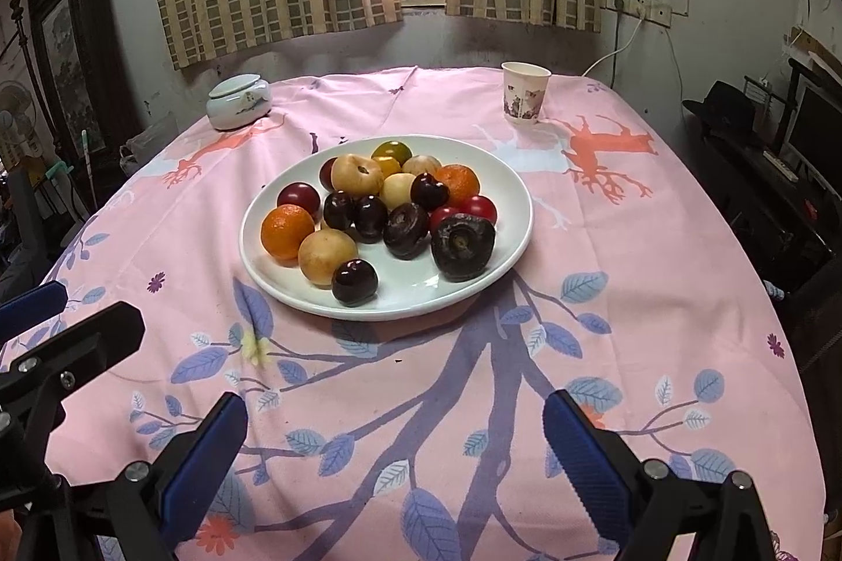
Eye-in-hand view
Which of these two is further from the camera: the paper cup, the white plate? The paper cup
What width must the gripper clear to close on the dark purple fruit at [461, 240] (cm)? Around 4 cm
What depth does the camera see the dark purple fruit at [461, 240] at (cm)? Around 25 cm
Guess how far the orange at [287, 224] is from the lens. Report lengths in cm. Around 27 cm
